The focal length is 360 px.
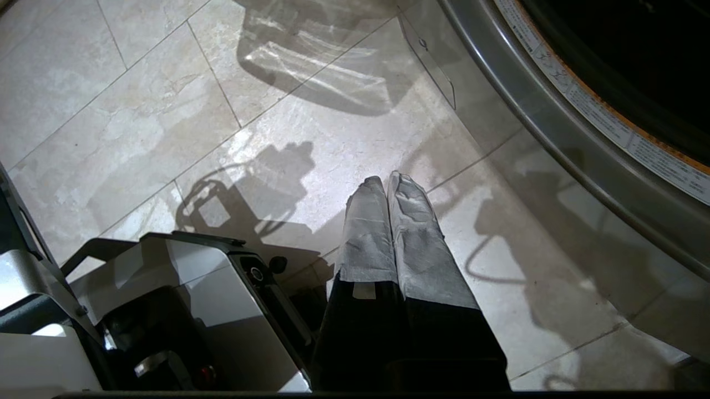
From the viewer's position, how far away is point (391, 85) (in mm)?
692

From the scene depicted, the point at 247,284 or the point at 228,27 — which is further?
the point at 228,27

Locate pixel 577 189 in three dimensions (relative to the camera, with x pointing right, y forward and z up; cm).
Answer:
(21.2, 34.5, 1.1)

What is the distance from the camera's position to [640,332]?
1.743 ft

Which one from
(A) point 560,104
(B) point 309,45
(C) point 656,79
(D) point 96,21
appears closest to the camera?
(C) point 656,79

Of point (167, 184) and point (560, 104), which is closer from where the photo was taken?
point (560, 104)

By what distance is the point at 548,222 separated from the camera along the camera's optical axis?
21.05 inches

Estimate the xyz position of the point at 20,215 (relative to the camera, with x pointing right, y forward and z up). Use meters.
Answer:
(-0.343, 0.356, -0.014)

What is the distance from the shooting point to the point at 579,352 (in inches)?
21.69

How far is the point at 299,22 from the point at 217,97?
24.9 centimetres

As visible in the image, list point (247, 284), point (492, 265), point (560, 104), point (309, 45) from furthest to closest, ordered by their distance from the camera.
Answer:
point (309, 45) > point (492, 265) > point (247, 284) > point (560, 104)

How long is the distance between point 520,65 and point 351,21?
0.493 metres

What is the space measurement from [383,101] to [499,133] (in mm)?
293

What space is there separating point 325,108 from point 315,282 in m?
0.347

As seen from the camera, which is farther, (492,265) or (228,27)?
(228,27)

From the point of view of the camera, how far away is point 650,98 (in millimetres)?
238

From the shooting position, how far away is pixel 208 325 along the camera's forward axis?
0.462 m

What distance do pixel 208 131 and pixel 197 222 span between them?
207 mm

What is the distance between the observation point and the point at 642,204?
28.0 cm

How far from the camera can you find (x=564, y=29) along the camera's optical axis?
26.7 centimetres

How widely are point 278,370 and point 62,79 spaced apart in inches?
41.14

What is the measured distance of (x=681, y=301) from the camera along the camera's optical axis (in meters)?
0.313

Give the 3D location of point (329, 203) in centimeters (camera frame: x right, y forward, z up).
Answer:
(-5.8, 70.1, -0.4)
